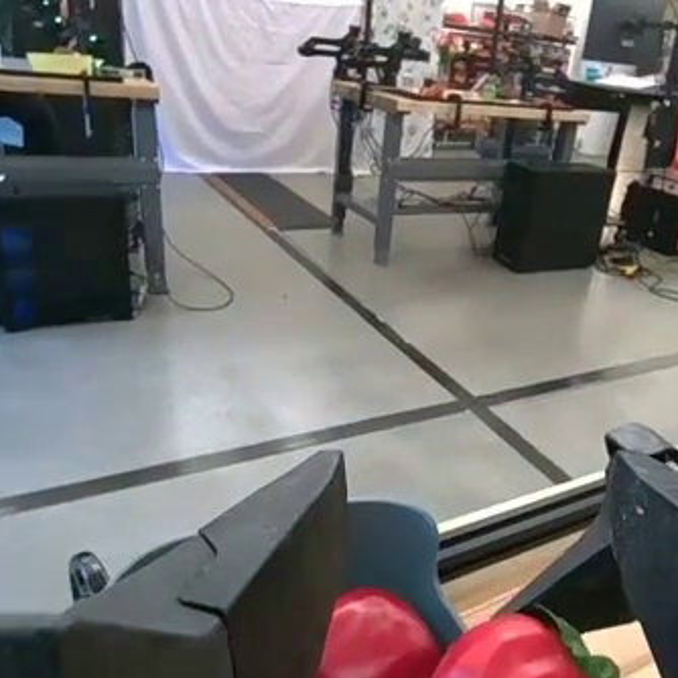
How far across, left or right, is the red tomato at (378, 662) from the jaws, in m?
Left: 0.029 metres.
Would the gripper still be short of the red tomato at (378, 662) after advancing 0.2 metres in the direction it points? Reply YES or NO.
NO.
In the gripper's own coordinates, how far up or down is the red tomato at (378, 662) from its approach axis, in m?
Down: 0.142 metres.
